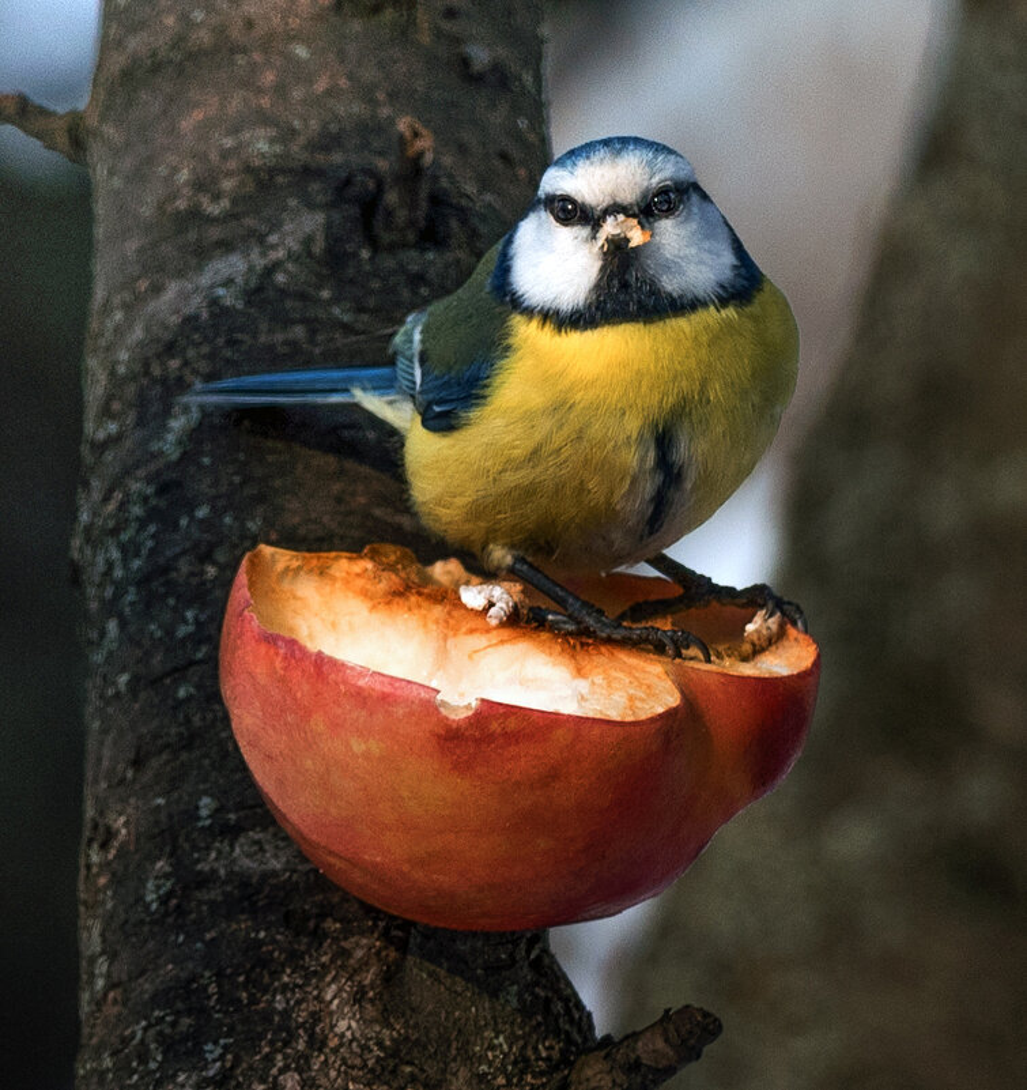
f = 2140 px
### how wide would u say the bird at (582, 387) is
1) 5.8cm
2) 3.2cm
1

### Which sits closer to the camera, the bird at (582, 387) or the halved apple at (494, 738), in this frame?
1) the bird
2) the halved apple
2

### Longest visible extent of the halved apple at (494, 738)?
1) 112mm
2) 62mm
2

